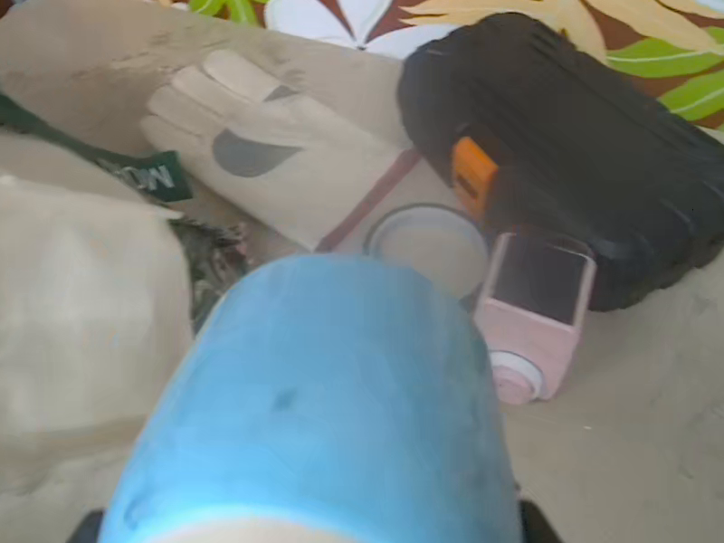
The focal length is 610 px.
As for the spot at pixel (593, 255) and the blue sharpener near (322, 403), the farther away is the spot at pixel (593, 255).
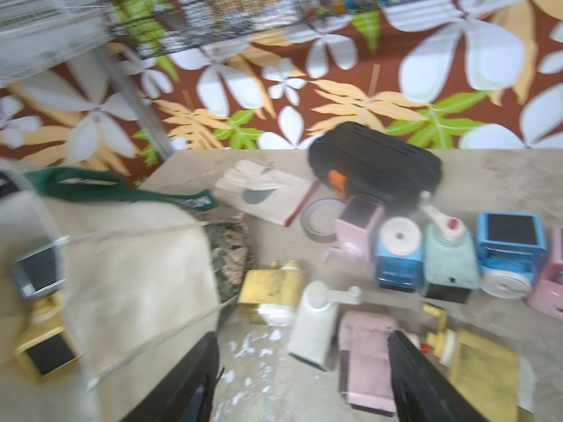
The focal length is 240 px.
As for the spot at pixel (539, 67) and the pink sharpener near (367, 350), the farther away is the spot at pixel (539, 67).
